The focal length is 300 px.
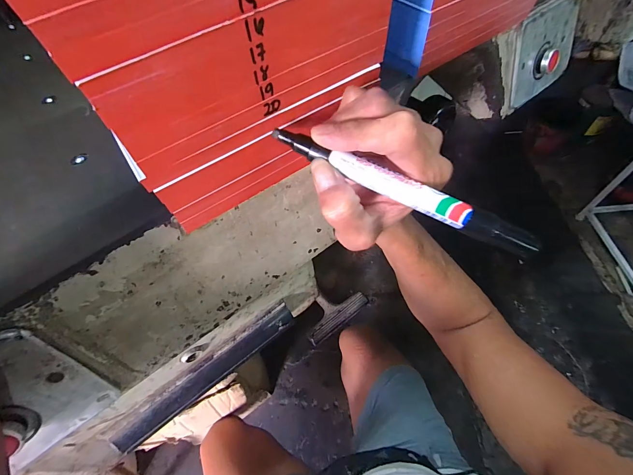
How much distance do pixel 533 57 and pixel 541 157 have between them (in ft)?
4.04

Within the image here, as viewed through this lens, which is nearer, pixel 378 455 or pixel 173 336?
pixel 173 336

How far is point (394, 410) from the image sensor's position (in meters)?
0.62

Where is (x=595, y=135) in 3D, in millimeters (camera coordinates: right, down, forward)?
(1272, -467, 1389)

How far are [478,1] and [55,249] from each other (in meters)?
0.37

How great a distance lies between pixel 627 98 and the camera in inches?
47.86

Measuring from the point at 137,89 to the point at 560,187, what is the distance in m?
1.60

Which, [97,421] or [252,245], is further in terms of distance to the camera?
[97,421]

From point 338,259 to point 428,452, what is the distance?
2.033ft

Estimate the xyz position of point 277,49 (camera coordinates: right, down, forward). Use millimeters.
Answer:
(-19, -94, 152)

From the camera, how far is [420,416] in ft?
2.00

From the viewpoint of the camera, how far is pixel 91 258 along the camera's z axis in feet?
0.63

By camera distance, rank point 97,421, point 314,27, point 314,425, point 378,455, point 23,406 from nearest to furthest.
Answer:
1. point 314,27
2. point 23,406
3. point 97,421
4. point 378,455
5. point 314,425

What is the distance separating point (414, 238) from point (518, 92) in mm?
272

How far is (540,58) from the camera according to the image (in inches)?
14.97

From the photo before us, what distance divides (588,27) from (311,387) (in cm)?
99.1

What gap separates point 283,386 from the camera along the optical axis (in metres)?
0.95

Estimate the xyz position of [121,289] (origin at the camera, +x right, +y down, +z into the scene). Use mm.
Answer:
(-134, 36, 209)

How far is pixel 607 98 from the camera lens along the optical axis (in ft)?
4.31

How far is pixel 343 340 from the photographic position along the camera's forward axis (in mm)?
803

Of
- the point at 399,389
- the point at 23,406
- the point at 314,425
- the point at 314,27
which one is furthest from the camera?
the point at 314,425

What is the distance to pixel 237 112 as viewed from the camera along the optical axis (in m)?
0.16

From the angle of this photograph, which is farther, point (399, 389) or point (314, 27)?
point (399, 389)
